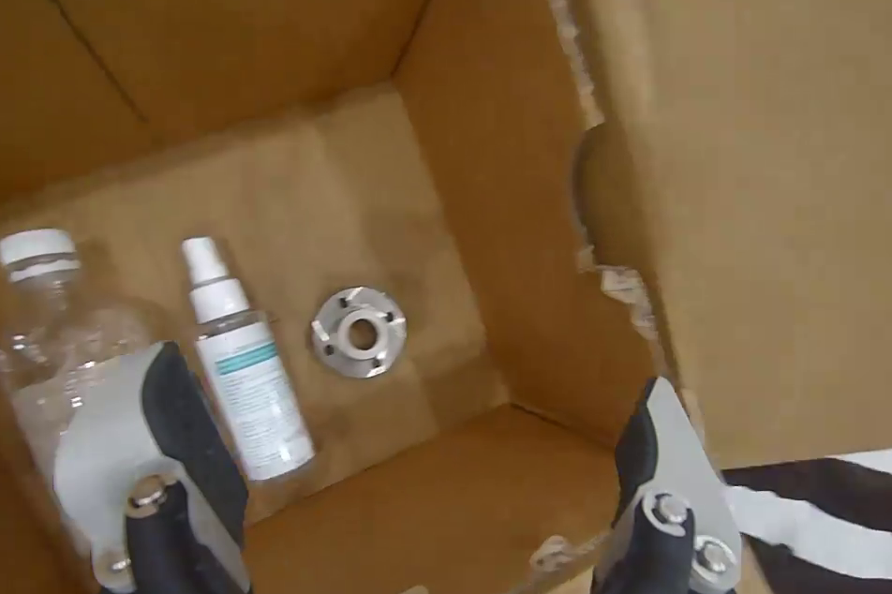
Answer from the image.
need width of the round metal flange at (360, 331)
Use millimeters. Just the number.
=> 56
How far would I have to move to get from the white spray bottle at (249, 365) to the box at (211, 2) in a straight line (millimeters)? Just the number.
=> 156
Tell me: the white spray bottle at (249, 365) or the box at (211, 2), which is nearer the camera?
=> box
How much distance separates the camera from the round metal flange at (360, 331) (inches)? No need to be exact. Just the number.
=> 11
